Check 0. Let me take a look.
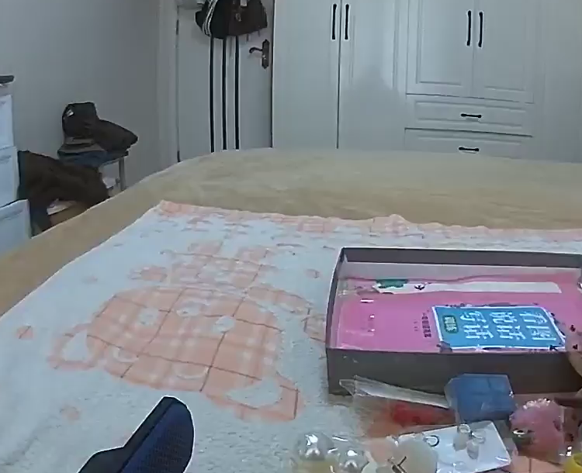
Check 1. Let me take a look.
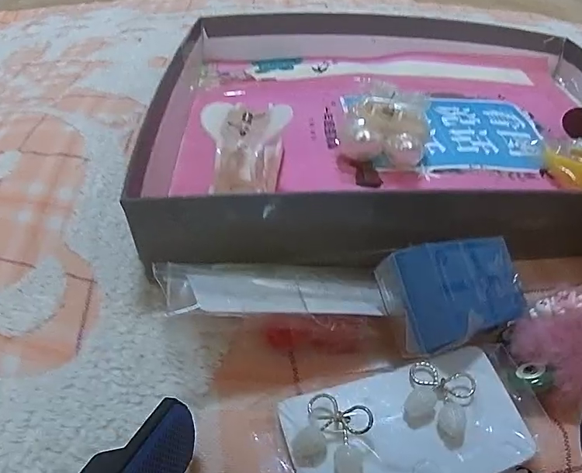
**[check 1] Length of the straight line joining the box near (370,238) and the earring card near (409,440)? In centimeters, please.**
7.9 centimeters

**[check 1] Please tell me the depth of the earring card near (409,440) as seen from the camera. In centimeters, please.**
11.4 centimeters

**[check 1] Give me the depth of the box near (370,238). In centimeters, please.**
17.2 centimeters

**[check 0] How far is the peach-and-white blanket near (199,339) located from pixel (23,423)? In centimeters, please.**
18.0 centimeters

